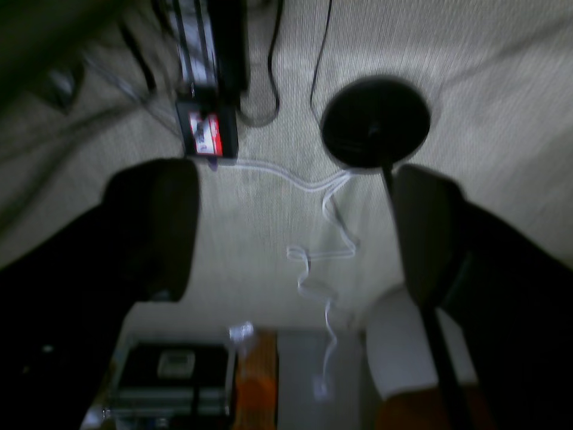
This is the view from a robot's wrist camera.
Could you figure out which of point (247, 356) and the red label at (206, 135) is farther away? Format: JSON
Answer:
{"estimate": "point (247, 356)"}
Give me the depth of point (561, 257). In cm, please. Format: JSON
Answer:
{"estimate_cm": 102.1}
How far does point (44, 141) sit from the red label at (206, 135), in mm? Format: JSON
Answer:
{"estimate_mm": 383}
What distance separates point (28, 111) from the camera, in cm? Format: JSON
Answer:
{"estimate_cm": 64.1}
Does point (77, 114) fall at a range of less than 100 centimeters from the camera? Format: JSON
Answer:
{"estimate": true}
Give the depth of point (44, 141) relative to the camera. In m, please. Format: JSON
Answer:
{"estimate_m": 0.694}
